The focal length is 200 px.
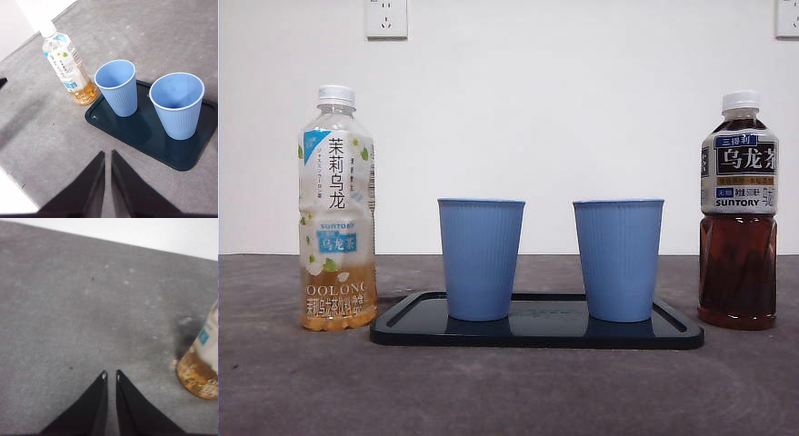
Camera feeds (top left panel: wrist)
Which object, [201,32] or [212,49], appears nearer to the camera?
[212,49]

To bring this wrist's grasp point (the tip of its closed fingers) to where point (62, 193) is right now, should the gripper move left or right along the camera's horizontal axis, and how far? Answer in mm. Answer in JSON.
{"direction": "left", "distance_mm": 18}

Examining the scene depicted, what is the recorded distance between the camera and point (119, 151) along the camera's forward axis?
415 mm

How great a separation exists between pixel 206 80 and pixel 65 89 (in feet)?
1.209

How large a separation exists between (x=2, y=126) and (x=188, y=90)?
49.3cm

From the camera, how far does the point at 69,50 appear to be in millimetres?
428

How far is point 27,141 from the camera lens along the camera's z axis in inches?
19.99

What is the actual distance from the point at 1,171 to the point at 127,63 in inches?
14.76

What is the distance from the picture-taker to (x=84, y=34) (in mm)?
754

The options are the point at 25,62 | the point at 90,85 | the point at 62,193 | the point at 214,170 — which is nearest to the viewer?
the point at 62,193

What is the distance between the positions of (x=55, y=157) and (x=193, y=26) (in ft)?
1.705

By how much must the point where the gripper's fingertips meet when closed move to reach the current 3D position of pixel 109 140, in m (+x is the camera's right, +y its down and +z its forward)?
(0.002, 0.038, 0.315)

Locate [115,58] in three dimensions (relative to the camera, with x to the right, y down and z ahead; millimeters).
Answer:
(18, -153, 612)

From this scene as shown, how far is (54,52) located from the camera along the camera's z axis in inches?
16.50

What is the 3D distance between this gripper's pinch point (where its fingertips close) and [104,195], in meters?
0.276

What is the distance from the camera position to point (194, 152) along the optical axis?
1.192 ft

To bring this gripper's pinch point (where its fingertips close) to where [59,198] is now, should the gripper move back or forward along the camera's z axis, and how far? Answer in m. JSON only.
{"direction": "back", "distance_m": 0.049}

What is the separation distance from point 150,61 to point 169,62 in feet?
0.168

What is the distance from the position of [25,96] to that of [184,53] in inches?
18.73

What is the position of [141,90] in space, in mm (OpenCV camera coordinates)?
(80, -46, 497)

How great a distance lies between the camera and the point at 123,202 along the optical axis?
82 mm

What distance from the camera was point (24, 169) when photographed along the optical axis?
456mm

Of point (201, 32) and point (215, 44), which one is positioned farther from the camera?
point (201, 32)

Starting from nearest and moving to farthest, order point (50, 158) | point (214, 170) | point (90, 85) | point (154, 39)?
point (214, 170) < point (50, 158) < point (90, 85) < point (154, 39)

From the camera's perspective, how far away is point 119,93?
389 mm

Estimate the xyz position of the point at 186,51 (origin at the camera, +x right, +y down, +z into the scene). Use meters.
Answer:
(0.203, -0.150, 0.537)

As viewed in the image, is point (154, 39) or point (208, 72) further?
point (154, 39)
